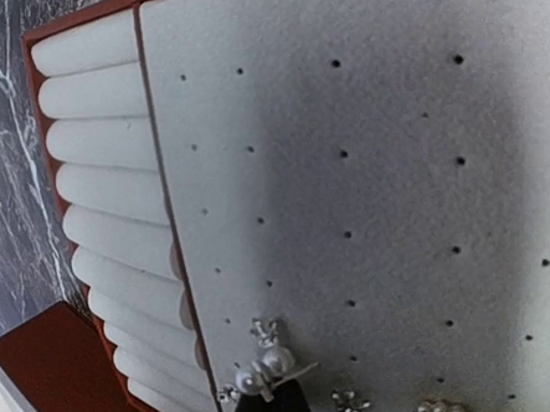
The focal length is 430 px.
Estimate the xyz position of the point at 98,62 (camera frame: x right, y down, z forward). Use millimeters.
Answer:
(-45, -36, 98)

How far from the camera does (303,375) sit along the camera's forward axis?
93 mm

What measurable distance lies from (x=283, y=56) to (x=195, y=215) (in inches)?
1.64

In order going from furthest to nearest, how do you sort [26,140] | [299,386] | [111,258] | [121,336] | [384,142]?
[26,140], [121,336], [111,258], [299,386], [384,142]

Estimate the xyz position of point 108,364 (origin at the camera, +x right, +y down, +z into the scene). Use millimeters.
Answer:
(-82, 80, 191)

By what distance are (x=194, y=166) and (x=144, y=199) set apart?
27 millimetres

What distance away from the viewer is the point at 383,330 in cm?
7.6

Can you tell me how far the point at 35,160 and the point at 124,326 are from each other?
0.338 feet

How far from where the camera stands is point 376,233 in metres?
0.069

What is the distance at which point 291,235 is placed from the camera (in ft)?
0.261

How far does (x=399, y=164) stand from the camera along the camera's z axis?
62mm

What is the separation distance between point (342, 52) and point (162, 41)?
0.128 feet

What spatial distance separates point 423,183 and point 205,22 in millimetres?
47

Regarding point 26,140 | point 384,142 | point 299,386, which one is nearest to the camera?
point 384,142

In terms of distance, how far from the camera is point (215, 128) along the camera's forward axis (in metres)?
0.080

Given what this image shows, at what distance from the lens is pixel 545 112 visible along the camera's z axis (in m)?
0.047

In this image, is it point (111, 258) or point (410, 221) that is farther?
point (111, 258)

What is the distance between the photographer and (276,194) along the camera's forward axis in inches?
3.06

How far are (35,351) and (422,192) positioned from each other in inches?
8.29

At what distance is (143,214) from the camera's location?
109mm

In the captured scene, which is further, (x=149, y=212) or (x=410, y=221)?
(x=149, y=212)

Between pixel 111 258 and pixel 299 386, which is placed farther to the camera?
pixel 111 258

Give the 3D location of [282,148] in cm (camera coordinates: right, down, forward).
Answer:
(0.1, -1.0, 7.3)
